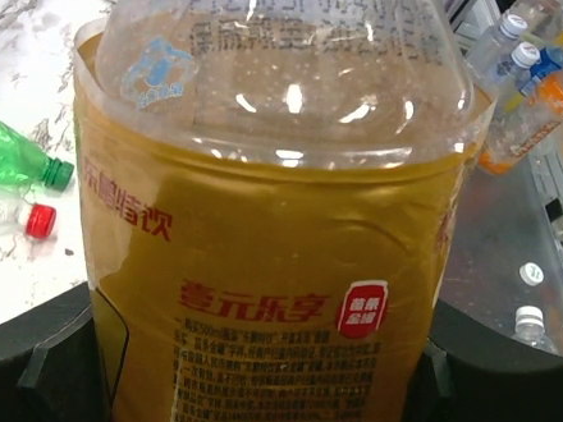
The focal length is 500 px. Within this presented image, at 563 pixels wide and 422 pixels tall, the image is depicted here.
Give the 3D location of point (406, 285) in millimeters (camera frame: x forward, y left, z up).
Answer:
(69, -17, -10)

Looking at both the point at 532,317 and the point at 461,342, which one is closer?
the point at 461,342

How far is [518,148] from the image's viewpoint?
74.5cm

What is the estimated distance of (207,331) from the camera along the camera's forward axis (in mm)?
66

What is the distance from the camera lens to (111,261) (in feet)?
0.23

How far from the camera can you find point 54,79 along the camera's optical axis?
59.0cm

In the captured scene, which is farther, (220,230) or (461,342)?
(461,342)

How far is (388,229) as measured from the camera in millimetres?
63

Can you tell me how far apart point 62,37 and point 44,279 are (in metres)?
0.33

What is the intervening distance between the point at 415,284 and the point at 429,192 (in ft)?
0.05

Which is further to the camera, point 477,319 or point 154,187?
point 477,319

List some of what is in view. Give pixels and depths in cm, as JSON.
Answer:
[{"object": "amber bottle", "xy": [274, 262], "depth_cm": 6.2}]

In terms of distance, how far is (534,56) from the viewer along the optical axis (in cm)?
68.6

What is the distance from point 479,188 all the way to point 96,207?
30.60 inches

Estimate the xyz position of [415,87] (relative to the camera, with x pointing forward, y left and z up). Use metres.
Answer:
(0.064, -0.017, 0.016)

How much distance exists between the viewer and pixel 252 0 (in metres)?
0.06

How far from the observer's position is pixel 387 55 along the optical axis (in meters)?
0.06

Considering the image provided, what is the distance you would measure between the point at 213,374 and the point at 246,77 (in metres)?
0.04
